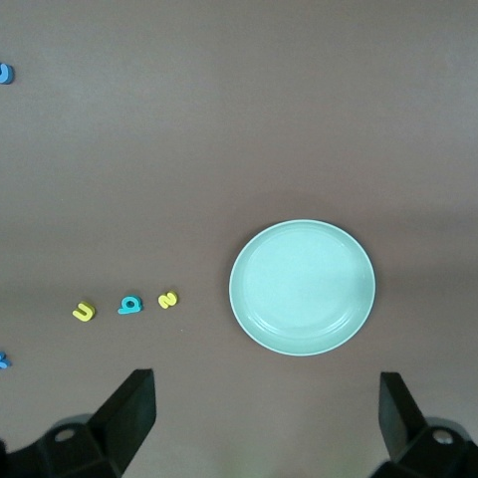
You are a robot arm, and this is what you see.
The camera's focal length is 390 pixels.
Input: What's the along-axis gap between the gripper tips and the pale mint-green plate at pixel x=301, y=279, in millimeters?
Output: 378
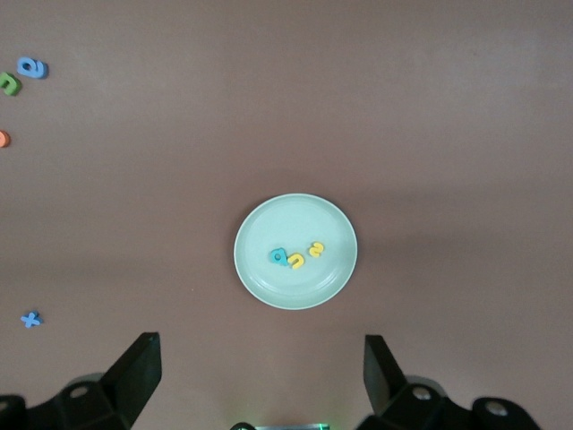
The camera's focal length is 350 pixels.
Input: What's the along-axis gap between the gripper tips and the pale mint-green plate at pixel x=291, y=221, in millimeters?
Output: 404
